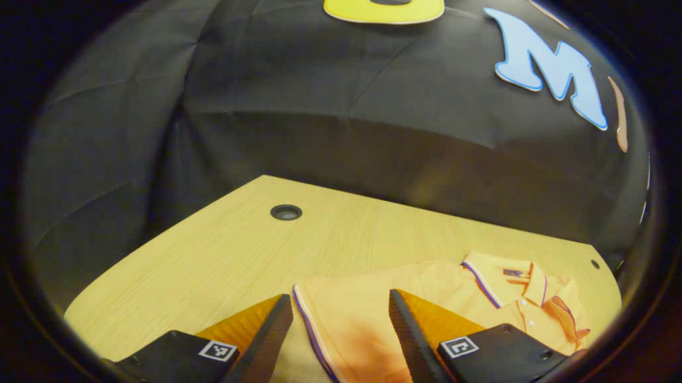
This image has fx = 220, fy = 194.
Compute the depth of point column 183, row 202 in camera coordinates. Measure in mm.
671
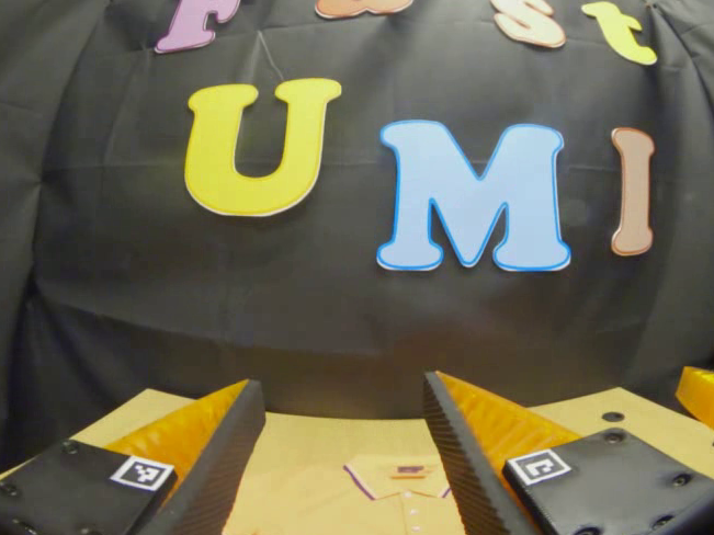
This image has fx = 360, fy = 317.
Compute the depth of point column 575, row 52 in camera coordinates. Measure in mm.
649
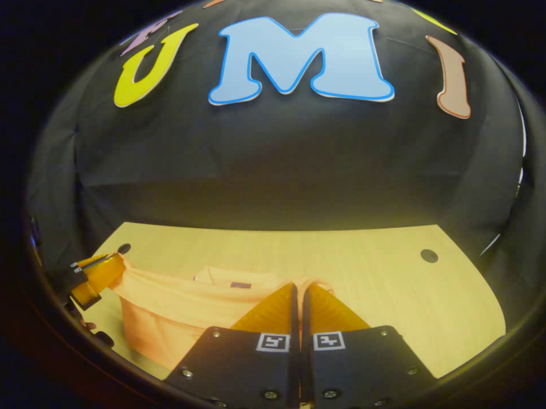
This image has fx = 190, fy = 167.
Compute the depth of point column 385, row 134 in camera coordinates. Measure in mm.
288
